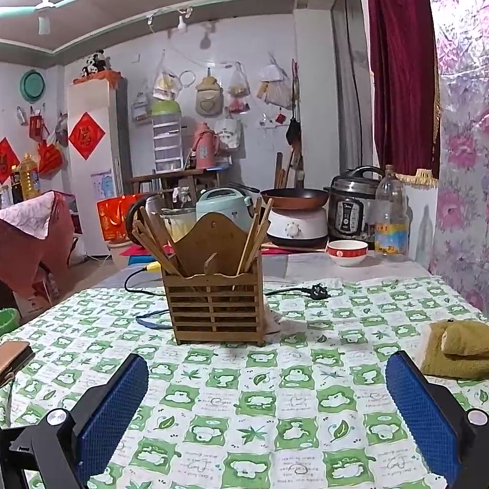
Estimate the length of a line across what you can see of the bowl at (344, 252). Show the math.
Real span ≈ 11.2 cm
Edge pixels: (327, 253), (366, 253)
Span in pixels = 366 − 327 = 39 px
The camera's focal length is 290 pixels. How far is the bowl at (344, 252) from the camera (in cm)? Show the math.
Distance from the camera = focal length × real span ÷ span in pixels = 290 × 11.2 ÷ 39 = 83.3 cm
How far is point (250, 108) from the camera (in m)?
2.243
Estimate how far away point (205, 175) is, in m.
2.180
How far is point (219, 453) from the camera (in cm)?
24.2
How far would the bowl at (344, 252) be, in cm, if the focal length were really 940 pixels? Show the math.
Distance from the camera = focal length × real span ÷ span in pixels = 940 × 11.2 ÷ 39 = 269.9 cm
